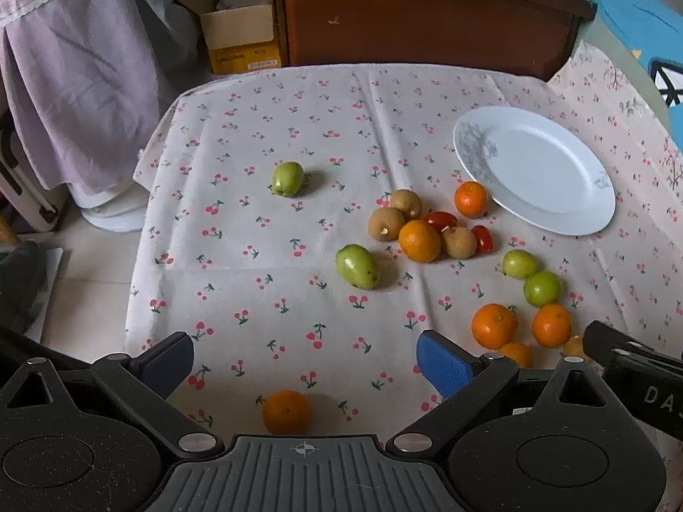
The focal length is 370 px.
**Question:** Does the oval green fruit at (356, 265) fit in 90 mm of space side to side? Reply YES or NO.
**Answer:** YES.

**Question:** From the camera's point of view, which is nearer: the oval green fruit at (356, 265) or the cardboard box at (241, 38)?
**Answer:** The oval green fruit.

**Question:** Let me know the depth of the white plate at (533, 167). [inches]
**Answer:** Approx. 13 in.

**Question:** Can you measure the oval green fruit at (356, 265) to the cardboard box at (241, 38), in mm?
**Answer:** Approx. 492 mm.

